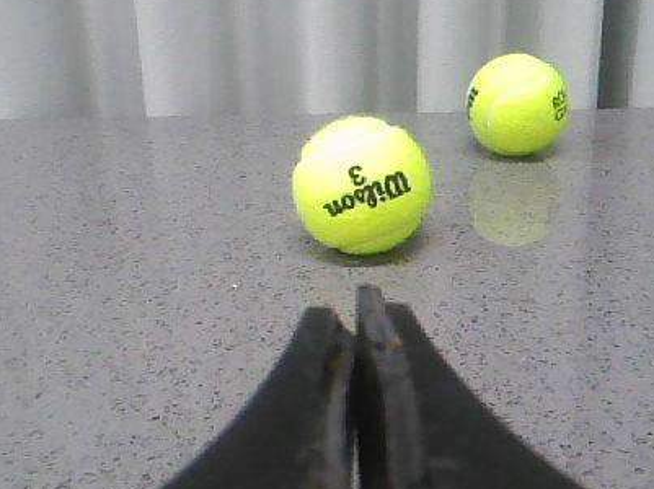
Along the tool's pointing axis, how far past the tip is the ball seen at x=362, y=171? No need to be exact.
24 cm in the pointing direction.

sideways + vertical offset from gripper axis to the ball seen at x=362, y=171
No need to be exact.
Move 1 cm to the right and 5 cm down.

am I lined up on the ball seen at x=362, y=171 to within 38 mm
no

